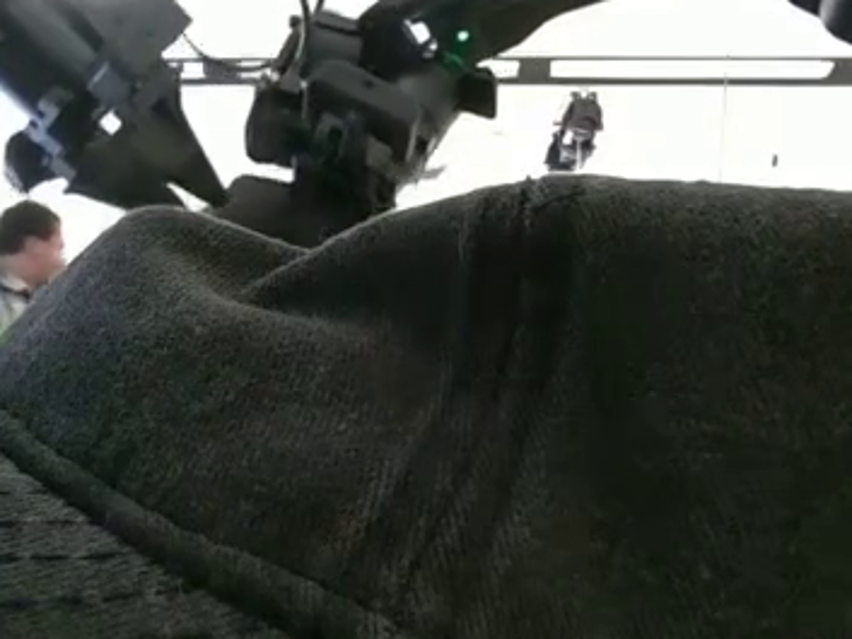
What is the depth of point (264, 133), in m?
0.506
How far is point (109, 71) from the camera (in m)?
0.370
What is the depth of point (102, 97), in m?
0.388
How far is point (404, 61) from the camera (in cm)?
52.7
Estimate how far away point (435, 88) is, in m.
0.516
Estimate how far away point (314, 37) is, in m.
0.547
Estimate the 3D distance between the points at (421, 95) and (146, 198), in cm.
18.7
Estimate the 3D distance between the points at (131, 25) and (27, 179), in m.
0.159
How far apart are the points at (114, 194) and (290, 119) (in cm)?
11.6
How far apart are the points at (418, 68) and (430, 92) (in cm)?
2.0
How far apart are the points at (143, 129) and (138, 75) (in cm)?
5.2
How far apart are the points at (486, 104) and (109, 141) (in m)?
0.255
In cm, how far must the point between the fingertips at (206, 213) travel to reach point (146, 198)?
3.9
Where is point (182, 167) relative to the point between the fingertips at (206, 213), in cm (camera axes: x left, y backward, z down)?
0.3, 4.4, -1.7
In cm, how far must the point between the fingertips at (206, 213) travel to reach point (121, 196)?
5.1
